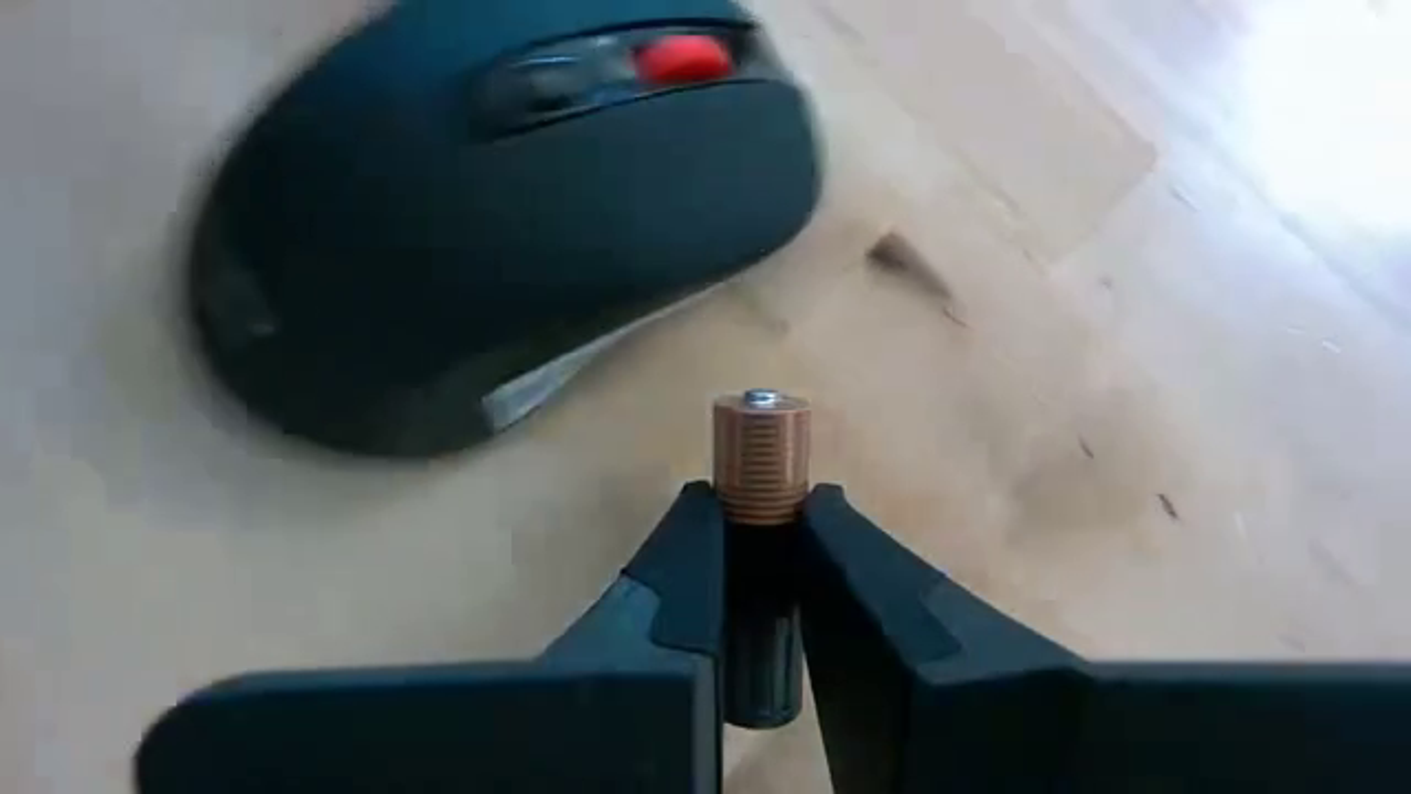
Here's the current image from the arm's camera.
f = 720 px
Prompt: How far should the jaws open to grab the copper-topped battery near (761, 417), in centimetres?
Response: About 1.3 cm, judging by the image.

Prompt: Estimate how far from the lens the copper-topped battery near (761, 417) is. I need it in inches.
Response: Approximately 3.8 in.

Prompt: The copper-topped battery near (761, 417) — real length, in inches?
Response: Approximately 0.7 in.

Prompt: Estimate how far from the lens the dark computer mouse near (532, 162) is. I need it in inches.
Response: The depth is 3.7 in.

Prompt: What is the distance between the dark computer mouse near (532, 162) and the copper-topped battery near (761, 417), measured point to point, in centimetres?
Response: ~4.5 cm

